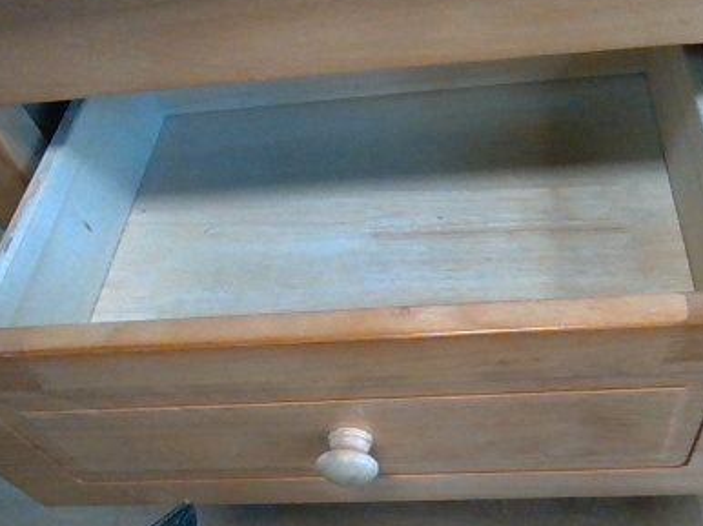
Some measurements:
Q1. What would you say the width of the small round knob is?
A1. around 2.2 centimetres

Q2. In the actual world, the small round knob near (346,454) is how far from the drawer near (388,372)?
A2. around 5.3 centimetres

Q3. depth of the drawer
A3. around 26.3 centimetres

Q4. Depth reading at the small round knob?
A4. around 29.9 centimetres

